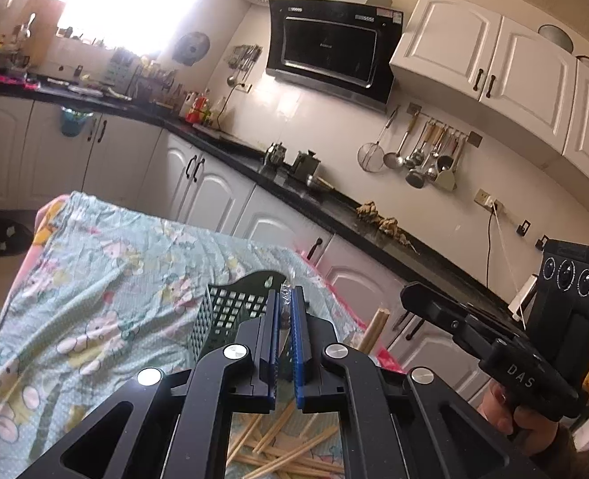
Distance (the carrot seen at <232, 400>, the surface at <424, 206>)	Not in the image
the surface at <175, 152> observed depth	138 centimetres
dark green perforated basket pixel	<231, 310>
